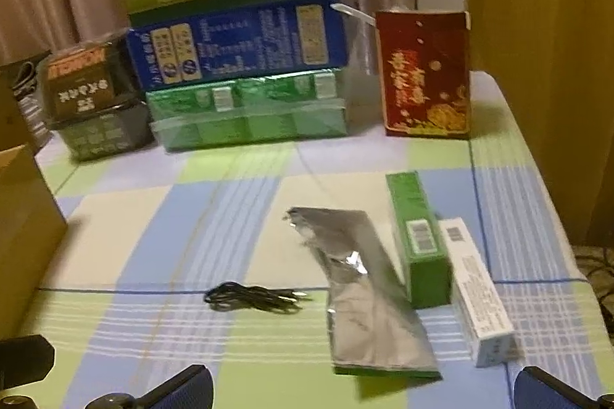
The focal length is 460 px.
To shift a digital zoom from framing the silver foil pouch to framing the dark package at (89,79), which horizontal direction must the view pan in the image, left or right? Left
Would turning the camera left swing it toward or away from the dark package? Toward
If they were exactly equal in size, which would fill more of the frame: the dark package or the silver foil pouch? The silver foil pouch
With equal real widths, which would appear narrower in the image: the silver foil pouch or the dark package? The dark package
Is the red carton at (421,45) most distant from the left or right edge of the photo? Left
